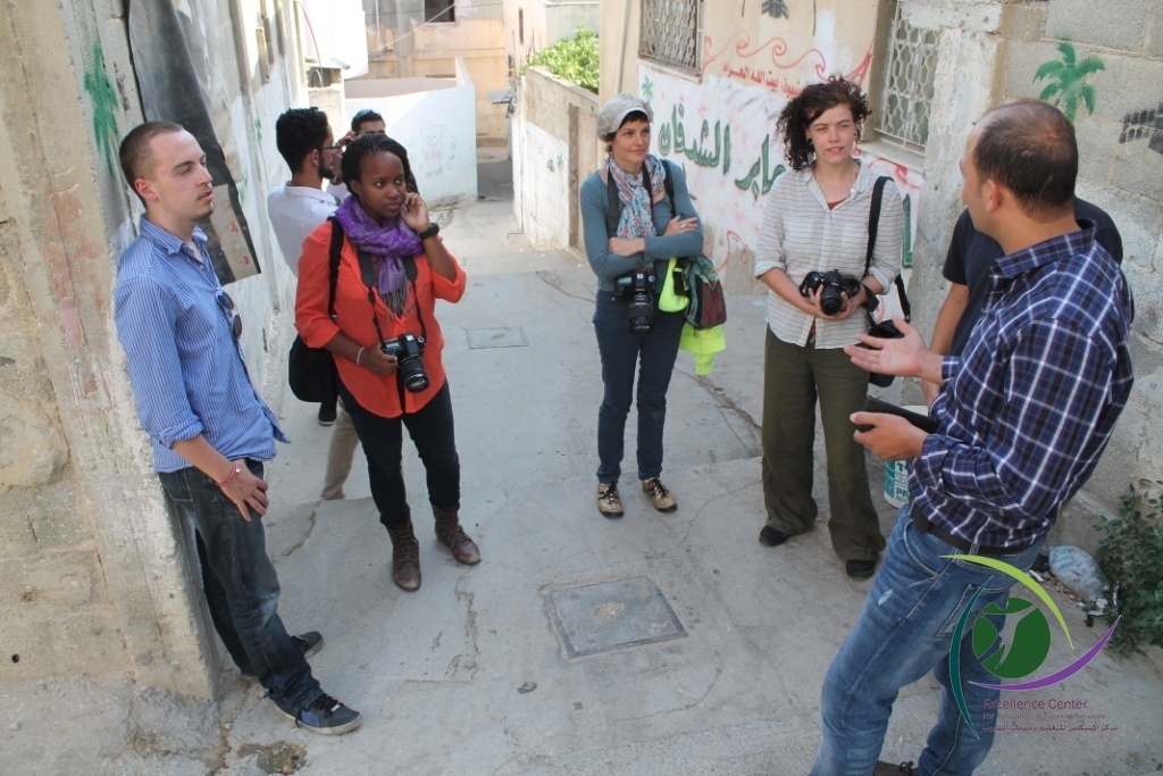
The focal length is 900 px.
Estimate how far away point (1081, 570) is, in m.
3.293
